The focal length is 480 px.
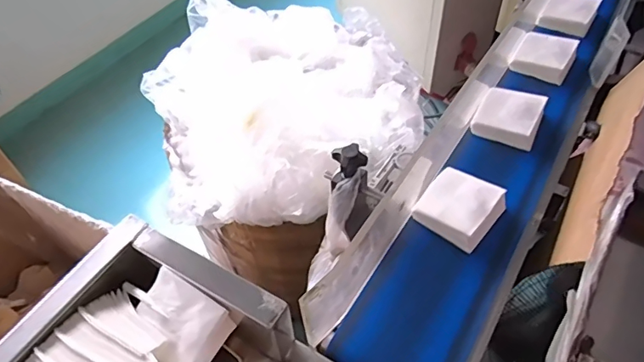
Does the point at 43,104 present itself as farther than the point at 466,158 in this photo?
Yes

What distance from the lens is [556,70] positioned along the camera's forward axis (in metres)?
0.849

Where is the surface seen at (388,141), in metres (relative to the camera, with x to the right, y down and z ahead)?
(0.131, -0.078, 0.955)

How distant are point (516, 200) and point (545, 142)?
140mm

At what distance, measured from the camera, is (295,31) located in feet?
4.333

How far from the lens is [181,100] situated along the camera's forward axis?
1164 millimetres

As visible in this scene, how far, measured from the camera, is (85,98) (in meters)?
2.623

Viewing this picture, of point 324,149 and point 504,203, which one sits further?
point 324,149

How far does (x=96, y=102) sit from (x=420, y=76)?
1.760 meters

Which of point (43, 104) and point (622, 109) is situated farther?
point (43, 104)

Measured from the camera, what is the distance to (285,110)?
110.0 centimetres

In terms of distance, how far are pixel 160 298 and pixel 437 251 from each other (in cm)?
35.8

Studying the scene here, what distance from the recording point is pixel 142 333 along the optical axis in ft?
1.667

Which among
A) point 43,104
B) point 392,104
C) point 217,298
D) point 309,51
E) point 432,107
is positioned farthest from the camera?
point 43,104

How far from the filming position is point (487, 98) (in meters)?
0.814

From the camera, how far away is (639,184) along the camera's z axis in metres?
0.604

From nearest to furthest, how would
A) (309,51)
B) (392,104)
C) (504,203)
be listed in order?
(504,203)
(392,104)
(309,51)

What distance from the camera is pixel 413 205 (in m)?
0.679

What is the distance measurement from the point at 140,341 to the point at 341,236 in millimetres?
323

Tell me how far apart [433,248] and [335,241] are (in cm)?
15.9

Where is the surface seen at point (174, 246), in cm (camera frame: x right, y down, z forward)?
(-16.7, 7.3, 54.8)

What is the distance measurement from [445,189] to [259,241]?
1.786 feet

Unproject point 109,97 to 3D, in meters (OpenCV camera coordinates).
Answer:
(-1.183, -0.465, 2.694)
